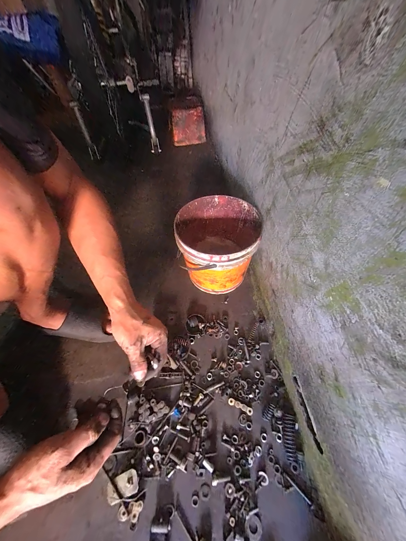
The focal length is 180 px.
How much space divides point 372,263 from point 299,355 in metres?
0.22

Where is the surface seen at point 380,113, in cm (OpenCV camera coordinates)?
(14.6, -13.0, 15.2)

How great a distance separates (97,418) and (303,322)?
0.33m

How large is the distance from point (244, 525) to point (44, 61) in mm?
1459

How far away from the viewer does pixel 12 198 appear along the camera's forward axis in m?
0.19

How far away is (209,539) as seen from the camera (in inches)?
10.87

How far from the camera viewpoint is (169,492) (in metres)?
0.31

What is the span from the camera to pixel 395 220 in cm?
14.7

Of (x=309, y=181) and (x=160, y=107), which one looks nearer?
(x=309, y=181)

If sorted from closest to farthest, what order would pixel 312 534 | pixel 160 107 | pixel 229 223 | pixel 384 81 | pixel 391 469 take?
pixel 384 81, pixel 391 469, pixel 312 534, pixel 229 223, pixel 160 107

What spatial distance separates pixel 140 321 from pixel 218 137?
95.4 cm

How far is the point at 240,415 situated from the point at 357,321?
29.9cm

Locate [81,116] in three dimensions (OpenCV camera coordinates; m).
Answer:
(-0.564, -0.721, 0.858)

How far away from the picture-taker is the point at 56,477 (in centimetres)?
20.6

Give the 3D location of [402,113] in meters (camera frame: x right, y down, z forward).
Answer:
(0.147, -0.117, 0.136)

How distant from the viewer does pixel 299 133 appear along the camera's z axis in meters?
0.25

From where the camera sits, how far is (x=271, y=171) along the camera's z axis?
1.148 feet

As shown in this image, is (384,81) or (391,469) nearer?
(384,81)

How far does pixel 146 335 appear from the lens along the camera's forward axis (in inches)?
11.54

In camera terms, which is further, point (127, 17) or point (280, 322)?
point (127, 17)

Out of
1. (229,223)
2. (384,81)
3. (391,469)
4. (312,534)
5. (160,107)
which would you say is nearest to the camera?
(384,81)

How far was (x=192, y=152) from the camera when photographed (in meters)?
1.07

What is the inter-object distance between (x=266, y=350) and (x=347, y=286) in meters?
0.28
